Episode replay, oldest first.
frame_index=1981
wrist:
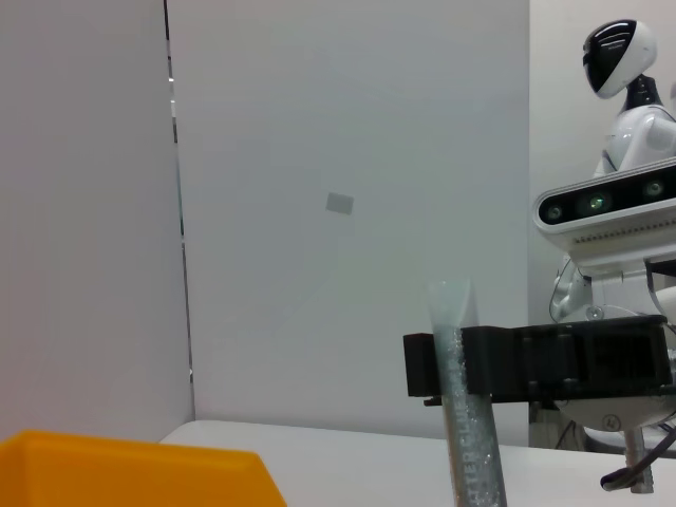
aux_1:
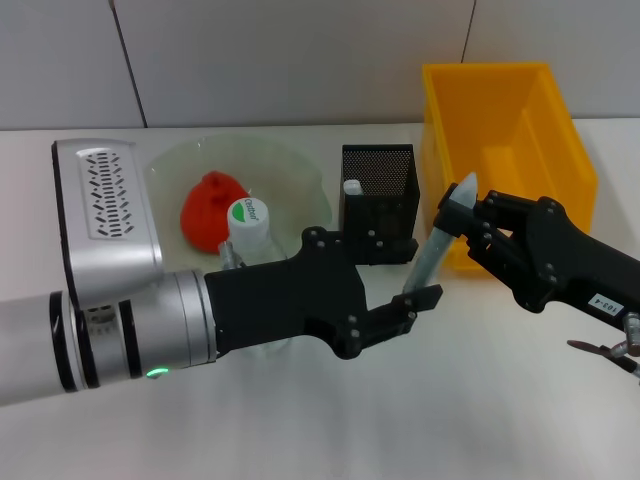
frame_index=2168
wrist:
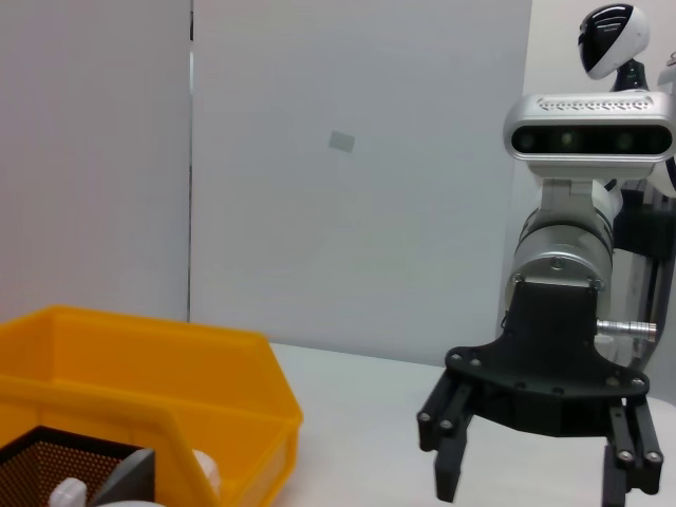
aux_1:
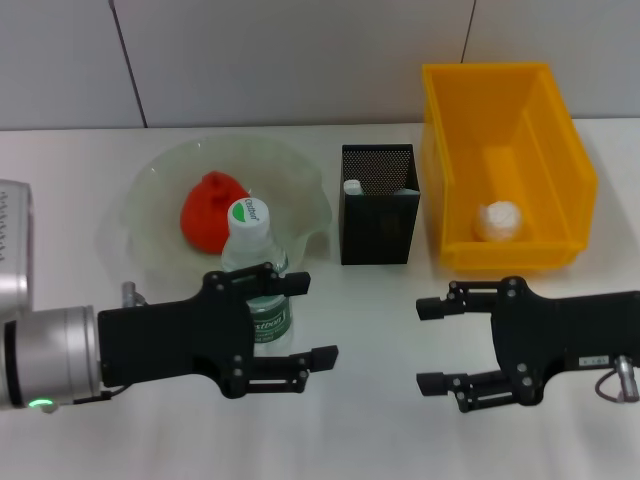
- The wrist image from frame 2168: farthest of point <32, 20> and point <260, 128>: Point <260, 128>
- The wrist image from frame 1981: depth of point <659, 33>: 223.9 cm
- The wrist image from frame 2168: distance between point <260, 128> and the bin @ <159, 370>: 39.5 cm
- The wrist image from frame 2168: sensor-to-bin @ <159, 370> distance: 50.2 cm
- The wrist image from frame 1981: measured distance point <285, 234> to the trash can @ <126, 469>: 36.6 cm
